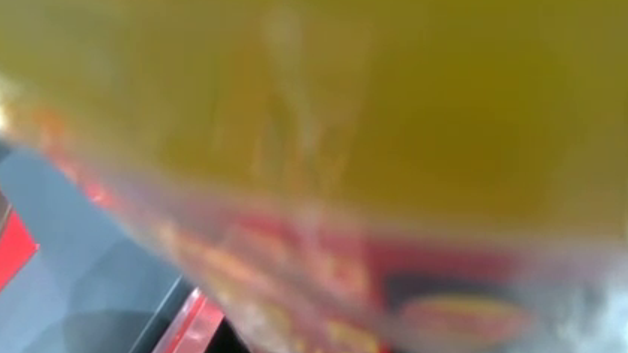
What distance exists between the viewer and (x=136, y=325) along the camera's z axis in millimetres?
239

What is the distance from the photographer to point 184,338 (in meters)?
0.249

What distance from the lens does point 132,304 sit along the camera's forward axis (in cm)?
24.4

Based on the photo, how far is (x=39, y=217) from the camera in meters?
0.266

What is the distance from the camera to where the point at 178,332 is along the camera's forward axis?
0.809 feet

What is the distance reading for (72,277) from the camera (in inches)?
9.79

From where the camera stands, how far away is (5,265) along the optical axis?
0.240 metres

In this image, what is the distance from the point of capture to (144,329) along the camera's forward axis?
0.238 m
